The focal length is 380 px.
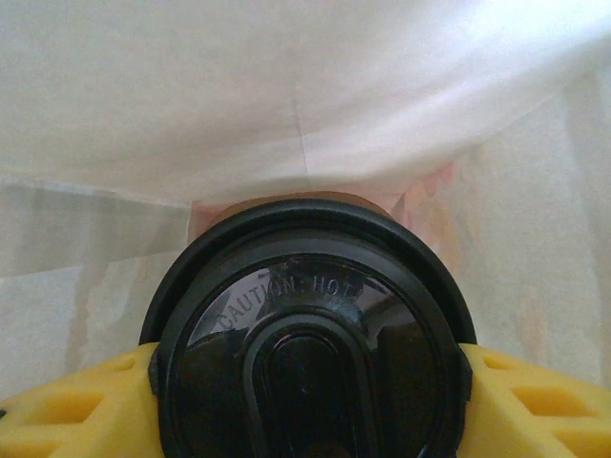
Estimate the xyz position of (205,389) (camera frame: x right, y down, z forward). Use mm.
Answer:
(-22, 35, 80)

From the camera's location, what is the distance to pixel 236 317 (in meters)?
0.08

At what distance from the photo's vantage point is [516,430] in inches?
2.61

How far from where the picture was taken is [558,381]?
0.235 feet

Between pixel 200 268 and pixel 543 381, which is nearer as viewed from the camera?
pixel 543 381

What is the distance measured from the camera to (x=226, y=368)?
81 millimetres

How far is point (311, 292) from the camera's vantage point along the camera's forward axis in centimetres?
8.2

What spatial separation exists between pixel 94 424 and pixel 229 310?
31 mm

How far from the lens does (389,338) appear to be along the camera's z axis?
0.269 feet

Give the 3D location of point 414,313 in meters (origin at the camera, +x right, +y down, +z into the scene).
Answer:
(0.024, 0.019, 0.083)

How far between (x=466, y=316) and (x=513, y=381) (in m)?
0.02

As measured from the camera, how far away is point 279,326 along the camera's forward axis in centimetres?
8.1

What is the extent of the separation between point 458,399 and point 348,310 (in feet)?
0.10

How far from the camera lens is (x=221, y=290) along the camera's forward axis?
8.2cm

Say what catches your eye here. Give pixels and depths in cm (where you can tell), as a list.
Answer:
- takeout coffee (305, 323): 8.1 cm
- white-lined paper bag (286, 96)

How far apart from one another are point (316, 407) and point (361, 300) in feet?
0.08

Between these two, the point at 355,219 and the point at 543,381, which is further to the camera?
the point at 355,219
